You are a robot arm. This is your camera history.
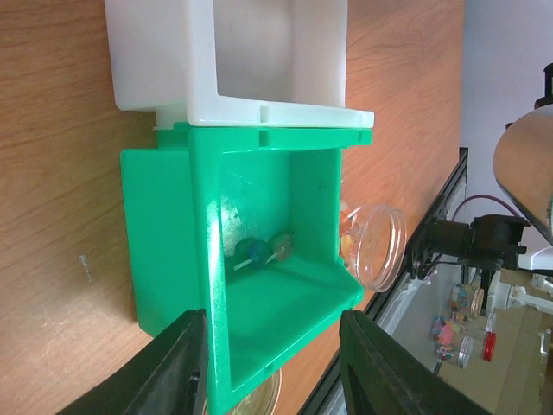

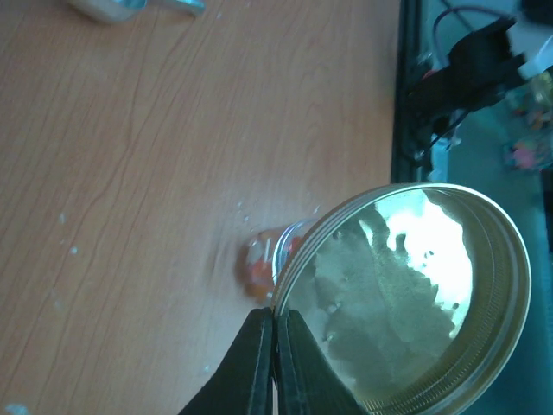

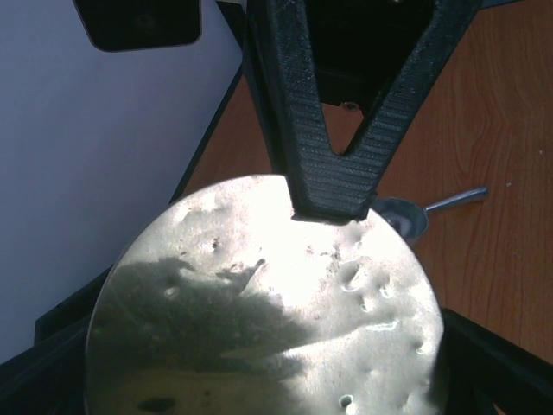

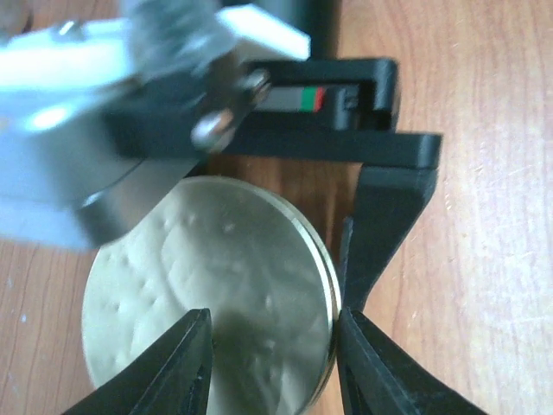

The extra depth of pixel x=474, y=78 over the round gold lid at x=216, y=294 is 6 cm.
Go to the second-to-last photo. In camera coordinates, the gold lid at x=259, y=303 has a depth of 8 cm.
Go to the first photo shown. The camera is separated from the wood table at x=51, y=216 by 15 cm.
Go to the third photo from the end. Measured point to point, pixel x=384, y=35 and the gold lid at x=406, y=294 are 53 cm apart.
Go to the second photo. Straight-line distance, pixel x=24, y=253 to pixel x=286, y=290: 22 cm.
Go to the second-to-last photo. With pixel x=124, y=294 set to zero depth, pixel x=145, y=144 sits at 44 cm.
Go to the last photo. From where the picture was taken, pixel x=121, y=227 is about 7 cm away.
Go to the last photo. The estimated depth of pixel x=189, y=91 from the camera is 6 cm.
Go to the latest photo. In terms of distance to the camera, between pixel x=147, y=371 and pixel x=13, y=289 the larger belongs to pixel x=13, y=289.
